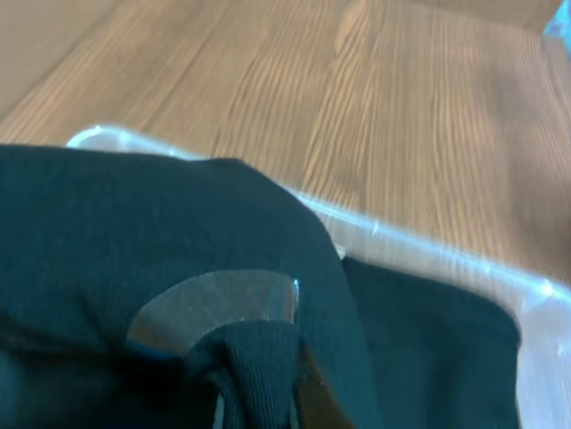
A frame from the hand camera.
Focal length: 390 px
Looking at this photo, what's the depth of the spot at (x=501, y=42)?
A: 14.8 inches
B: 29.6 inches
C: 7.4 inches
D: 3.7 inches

B

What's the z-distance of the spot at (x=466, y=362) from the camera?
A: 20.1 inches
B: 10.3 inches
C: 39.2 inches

B

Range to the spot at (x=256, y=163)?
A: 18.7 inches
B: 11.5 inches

A

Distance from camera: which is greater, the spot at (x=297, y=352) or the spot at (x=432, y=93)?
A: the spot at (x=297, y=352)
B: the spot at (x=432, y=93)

B

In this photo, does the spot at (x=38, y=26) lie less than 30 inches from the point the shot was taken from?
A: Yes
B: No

A

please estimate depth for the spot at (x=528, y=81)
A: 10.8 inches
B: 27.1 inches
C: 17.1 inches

B

